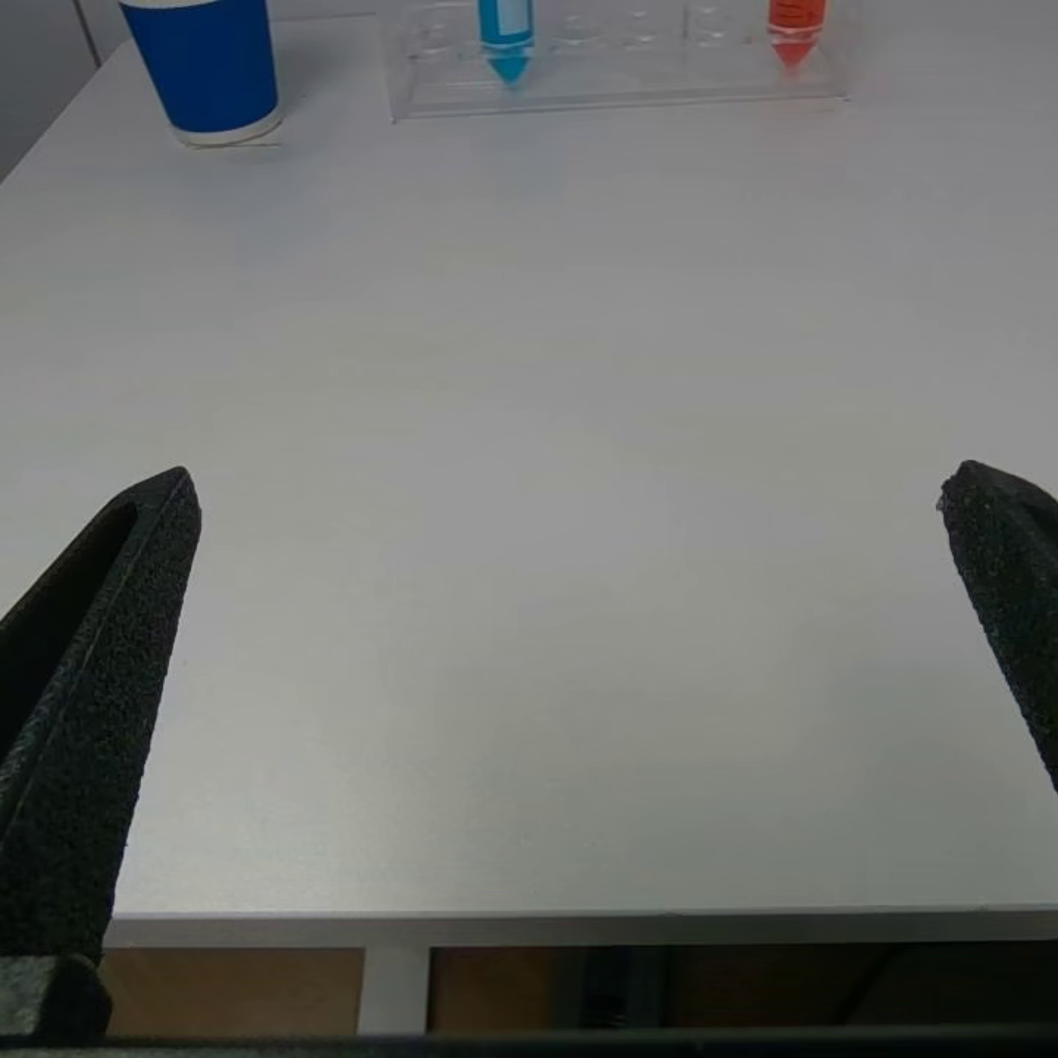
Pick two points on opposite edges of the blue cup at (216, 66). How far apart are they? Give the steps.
Actual span ≈ 6.3 cm
Edges: (150, 75), (274, 60)
Span in the image = √((274 - 150)² + (75 - 60)²) = 125 px
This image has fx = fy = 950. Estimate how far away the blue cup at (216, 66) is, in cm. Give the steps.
Distance from the camera = focal length × actual span / span in the image = 950 × 6.3 / 125 = 47.9 cm
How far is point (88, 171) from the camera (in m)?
0.497
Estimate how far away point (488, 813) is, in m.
0.233
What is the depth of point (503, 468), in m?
0.319
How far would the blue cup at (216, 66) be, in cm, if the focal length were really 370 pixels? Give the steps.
Distance from the camera = focal length × actual span / span in the image = 370 × 6.3 / 125 = 18.6 cm
